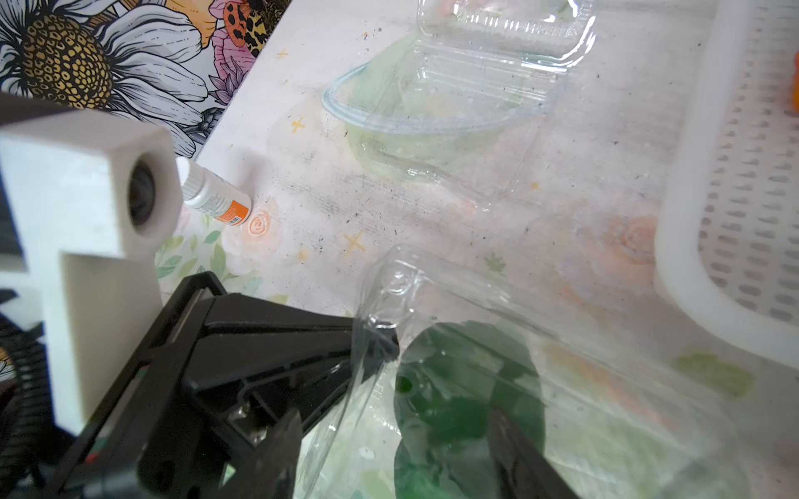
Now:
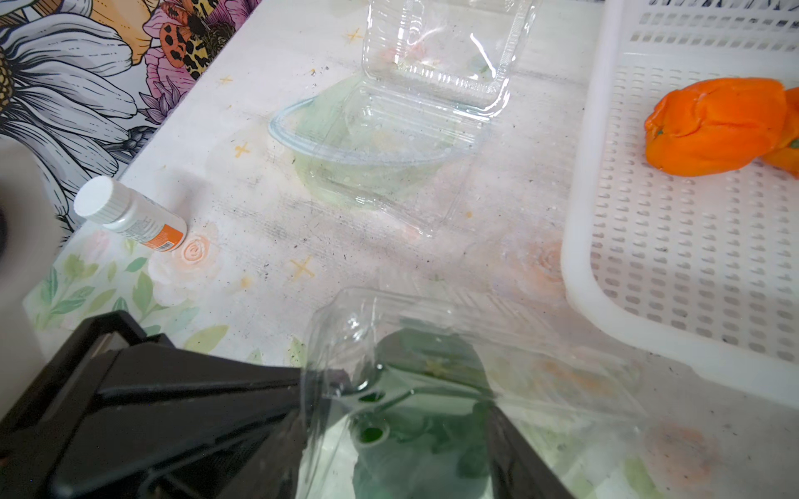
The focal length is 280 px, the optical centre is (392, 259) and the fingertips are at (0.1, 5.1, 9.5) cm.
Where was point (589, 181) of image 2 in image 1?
[706, 137]
